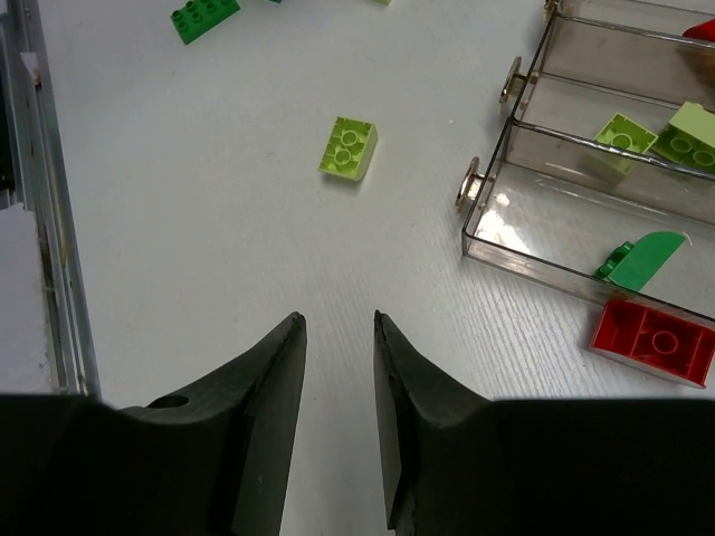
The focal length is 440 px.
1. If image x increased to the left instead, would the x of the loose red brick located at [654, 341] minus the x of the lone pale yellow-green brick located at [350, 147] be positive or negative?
Negative
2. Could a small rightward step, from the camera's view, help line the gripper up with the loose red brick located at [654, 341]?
Yes
